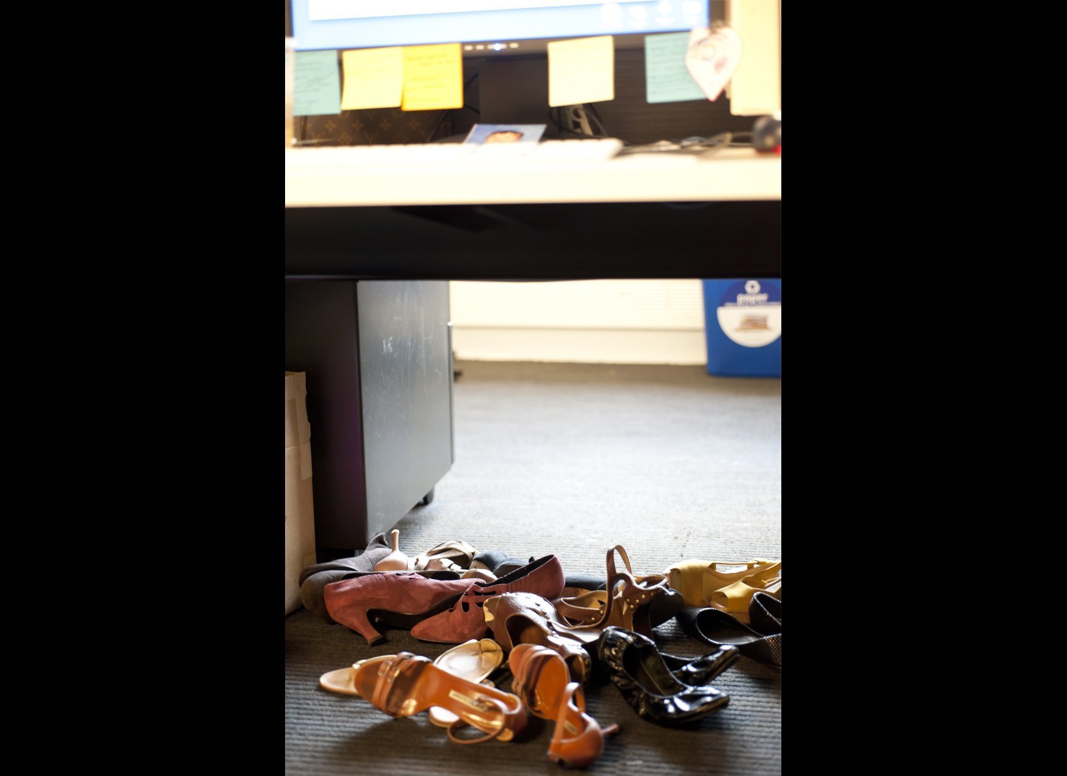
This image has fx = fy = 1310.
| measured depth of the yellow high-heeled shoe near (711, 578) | 1.82 m |
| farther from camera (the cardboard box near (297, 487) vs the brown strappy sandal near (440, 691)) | the cardboard box |
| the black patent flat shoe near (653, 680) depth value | 1.54 m |
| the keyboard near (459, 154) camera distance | 1.55 m |
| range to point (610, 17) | 1.67 m |
